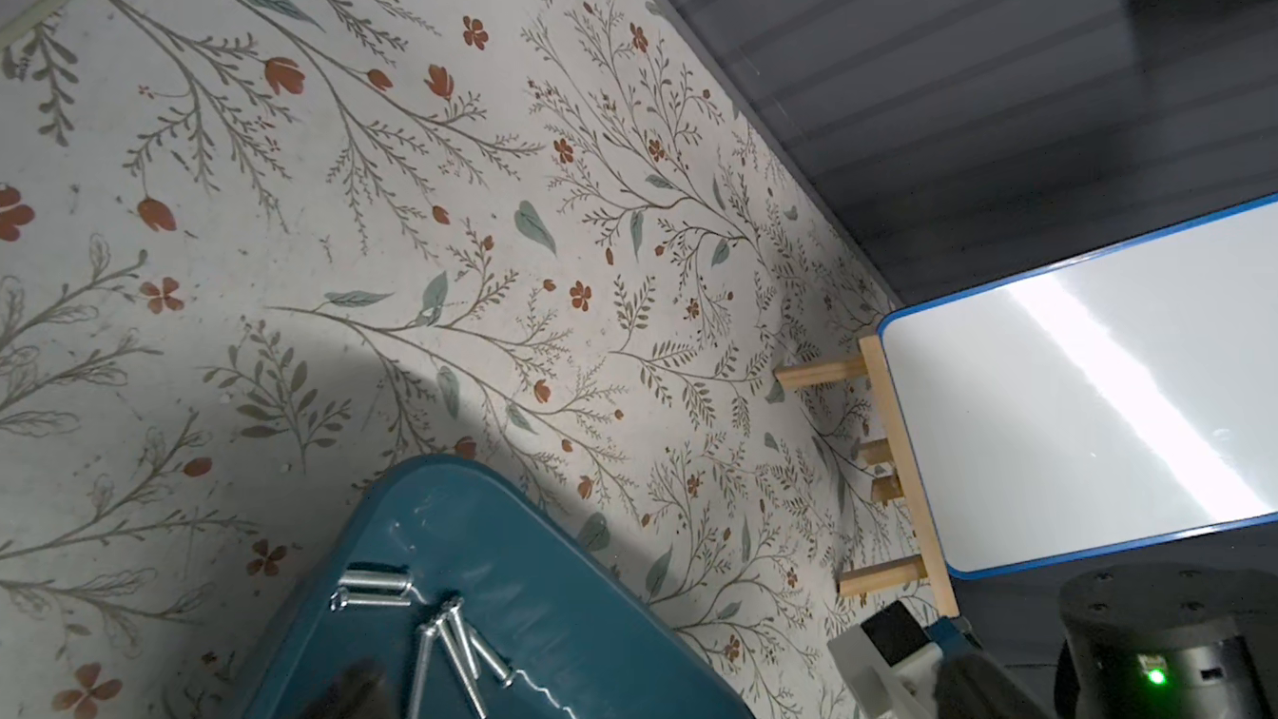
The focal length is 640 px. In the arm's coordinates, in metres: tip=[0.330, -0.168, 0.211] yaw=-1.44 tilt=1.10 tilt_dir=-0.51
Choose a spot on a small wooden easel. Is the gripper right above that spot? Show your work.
Small wooden easel: pixel (911, 472)
Where the gripper would land: (222, 617)
Gap right in the picture ≈ 0.406 m
Gap up in the picture ≈ 0.072 m
Picture right, in the arm's axes = (cos(yaw), sin(yaw)) = (cos(-1.44), sin(-1.44)) = (0.130, -0.991)
Picture up, in the arm's axes = (-sin(yaw), cos(yaw)) = (0.991, 0.130)
Move = gap right × picture right + gap up × picture up = 0.406 × (0.130, -0.991) + 0.072 × (0.991, 0.130) = (0.124, -0.393) m
Goal = tip + move = (0.330, -0.168) + (0.124, -0.393) = (0.454, -0.561) m
Distance to move = √(0.124² + (-0.393)²) = 0.412 m
Lined up (within 0.02 m)? 0.412 ≥ 0.02, so no
